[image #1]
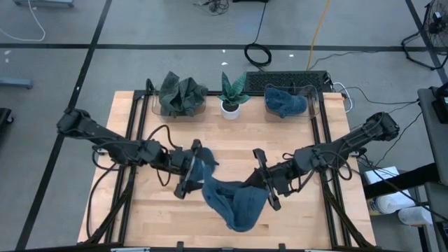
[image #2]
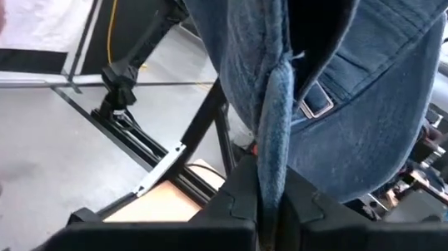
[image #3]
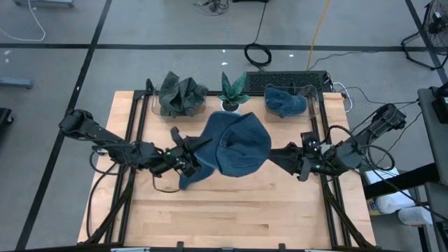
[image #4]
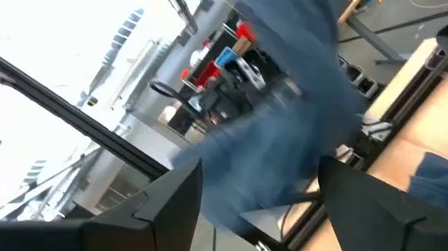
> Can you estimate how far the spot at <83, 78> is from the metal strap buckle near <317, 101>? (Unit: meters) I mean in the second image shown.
2.86
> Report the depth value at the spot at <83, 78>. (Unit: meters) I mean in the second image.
2.60
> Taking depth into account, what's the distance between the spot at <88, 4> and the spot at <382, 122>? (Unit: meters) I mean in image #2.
2.51
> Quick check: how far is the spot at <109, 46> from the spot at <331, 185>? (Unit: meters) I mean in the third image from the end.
2.88
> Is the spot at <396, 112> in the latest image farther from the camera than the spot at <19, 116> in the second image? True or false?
False.
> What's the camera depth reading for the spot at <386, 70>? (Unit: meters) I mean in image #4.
2.47
